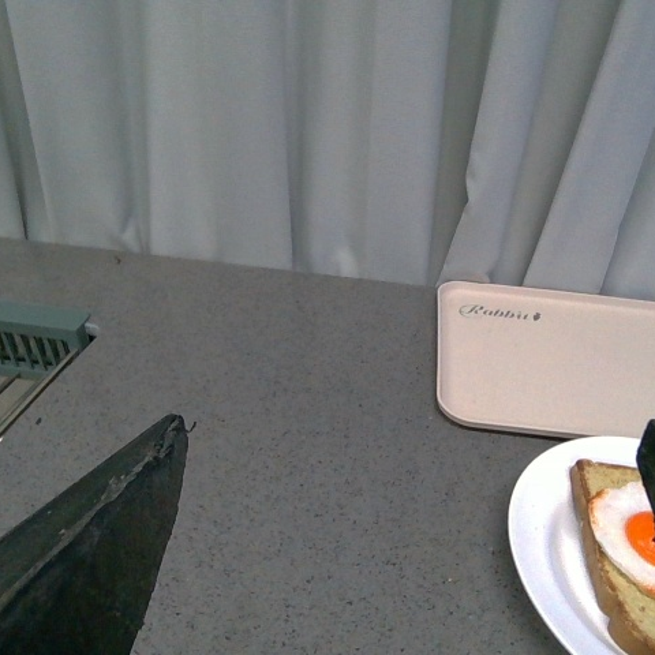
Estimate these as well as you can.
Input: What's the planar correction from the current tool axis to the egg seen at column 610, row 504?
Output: Move 6.7in to the right and 9.1in down.
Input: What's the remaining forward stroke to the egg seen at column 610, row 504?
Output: 7.7in or so.
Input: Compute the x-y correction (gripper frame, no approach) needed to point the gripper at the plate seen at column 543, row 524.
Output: Go 4.8in to the right and 9.6in down.
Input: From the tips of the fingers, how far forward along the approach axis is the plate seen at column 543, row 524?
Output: 7.4in from the fingertips.
